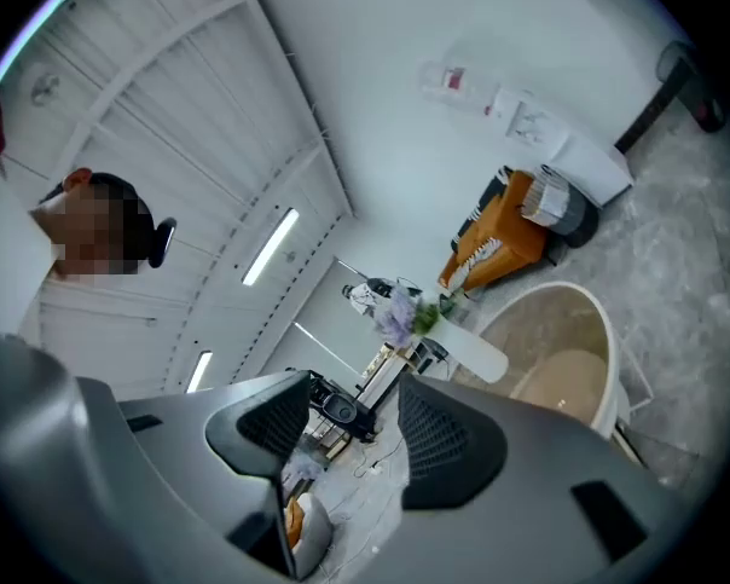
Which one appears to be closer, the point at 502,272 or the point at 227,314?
the point at 502,272

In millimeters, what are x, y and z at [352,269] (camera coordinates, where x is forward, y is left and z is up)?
(3702, 260, 472)

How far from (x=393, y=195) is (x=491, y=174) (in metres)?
1.444

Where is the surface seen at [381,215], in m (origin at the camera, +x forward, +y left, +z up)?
(3.246, -0.312, 1.425)

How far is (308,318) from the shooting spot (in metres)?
3.754

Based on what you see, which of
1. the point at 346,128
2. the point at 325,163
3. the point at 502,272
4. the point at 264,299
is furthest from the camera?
the point at 264,299

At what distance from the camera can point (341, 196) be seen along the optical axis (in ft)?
10.103

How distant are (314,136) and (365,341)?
3491 mm

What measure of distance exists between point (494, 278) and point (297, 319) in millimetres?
3571

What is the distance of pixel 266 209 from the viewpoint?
1898mm

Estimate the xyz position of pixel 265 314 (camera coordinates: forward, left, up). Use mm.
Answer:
(3445, 2049, -484)

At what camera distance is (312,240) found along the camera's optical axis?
3.392 m

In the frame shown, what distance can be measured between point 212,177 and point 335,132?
5.070 ft

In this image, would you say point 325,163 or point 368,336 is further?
point 368,336

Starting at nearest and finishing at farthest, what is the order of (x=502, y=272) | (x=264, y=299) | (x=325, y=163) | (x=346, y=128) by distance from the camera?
1. (x=502, y=272)
2. (x=346, y=128)
3. (x=325, y=163)
4. (x=264, y=299)

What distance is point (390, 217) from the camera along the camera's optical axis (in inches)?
120.99

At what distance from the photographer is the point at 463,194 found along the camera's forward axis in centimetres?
167.2

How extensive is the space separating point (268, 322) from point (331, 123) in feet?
12.291

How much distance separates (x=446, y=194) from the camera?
182.3 centimetres

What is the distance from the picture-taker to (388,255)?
3.616 m

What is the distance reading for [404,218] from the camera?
2856mm

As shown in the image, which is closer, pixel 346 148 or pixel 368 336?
pixel 346 148

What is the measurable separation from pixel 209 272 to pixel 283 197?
55.52 inches
